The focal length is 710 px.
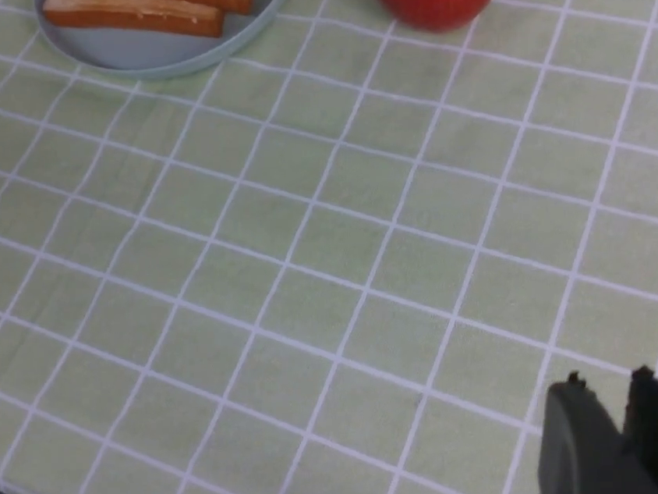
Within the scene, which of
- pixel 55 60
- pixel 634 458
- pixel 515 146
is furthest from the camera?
pixel 55 60

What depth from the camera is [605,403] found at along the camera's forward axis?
320 mm

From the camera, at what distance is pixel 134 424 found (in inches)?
14.08

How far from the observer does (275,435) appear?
1.121 ft

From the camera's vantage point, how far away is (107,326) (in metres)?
0.384

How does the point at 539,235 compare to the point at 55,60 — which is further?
the point at 55,60

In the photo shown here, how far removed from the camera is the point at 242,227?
1.297 feet

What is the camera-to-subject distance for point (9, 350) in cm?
39.0

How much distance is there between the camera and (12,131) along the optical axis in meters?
0.457

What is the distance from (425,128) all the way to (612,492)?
0.332 metres

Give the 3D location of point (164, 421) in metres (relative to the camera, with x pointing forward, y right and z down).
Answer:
(0.356, -0.083, 0.088)

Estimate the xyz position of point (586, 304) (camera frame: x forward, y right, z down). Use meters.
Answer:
(0.340, 0.124, 0.028)

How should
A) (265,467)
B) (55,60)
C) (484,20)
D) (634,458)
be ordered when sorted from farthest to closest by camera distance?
(55,60), (484,20), (265,467), (634,458)

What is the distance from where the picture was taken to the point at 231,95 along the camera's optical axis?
1.426 ft

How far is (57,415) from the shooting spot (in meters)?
0.368

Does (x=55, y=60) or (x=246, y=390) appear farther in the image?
(x=55, y=60)

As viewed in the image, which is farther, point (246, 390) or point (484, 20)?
point (484, 20)

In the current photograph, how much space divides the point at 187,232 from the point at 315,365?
4.34 inches

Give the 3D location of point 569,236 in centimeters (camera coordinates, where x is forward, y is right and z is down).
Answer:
(35.6, 12.1, -0.5)

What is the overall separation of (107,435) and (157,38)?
251mm

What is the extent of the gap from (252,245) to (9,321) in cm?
14.4

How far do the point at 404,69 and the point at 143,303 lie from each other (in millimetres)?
201

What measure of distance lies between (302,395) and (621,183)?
7.63 inches
